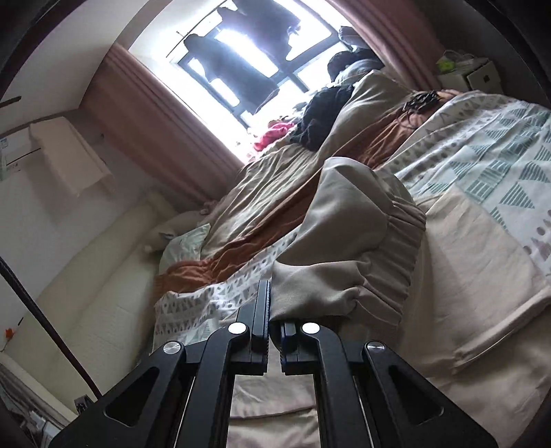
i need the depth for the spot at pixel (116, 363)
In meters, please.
The distance between the lens and the spot at pixel (116, 363) is 0.65 m.
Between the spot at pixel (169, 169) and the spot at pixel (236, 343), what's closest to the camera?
Of the spot at pixel (236, 343) and the spot at pixel (169, 169), the one nearer the lens is the spot at pixel (236, 343).
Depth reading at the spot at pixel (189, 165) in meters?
The spot at pixel (189, 165) has a depth from the camera of 1.41 m.
